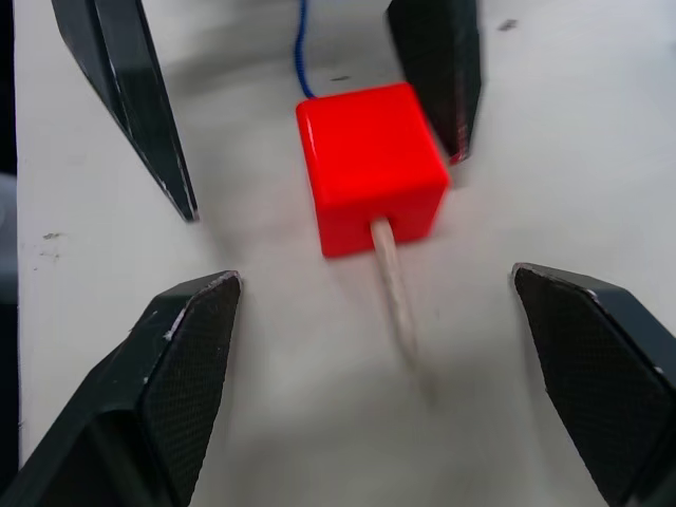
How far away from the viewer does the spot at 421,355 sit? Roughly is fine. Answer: I'd estimate 10 centimeters.
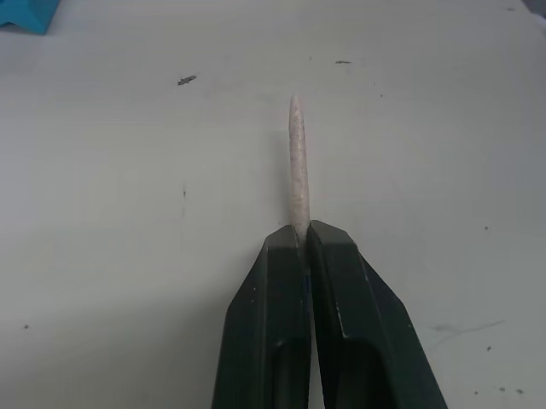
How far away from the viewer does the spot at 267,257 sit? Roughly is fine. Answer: I'd estimate 7 centimeters.
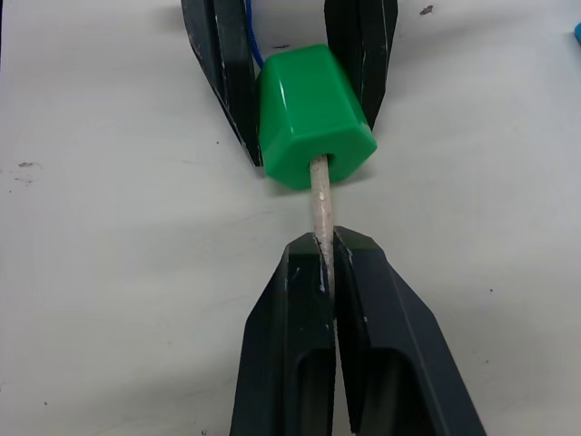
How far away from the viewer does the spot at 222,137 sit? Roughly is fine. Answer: I'd estimate 12 centimeters.
